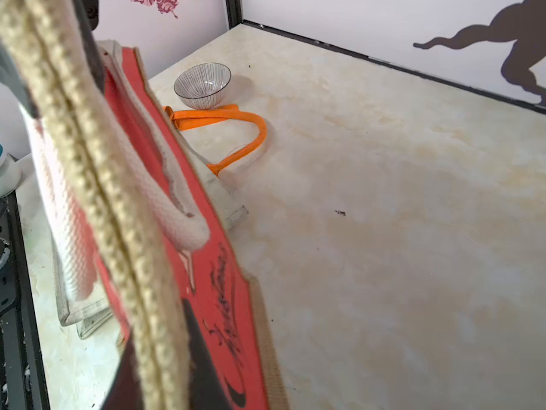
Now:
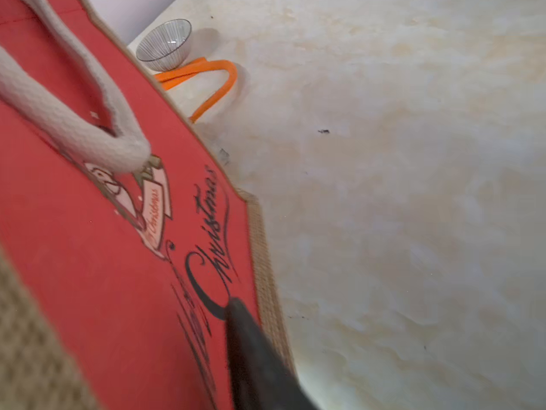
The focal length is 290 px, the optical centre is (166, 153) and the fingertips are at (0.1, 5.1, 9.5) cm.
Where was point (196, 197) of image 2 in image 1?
[211, 273]
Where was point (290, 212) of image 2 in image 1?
[298, 283]
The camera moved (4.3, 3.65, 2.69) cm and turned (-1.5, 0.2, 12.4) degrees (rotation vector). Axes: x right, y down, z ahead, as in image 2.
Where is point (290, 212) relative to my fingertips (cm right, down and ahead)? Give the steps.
Same point in image 1: (298, 283)
Lens distortion: small, but non-square pixels can throw off triangulation
Depth ≈ 31.7 cm
Right of the camera ≈ 13.7 cm
Down from the camera ≈ 6.0 cm
From the fingertips = (right, down, depth) - fingertips = (13.7, 6.0, 31.7) - (0.1, 5.1, 9.5) = (13.6, 0.9, 22.2) cm
Between the fingers? no
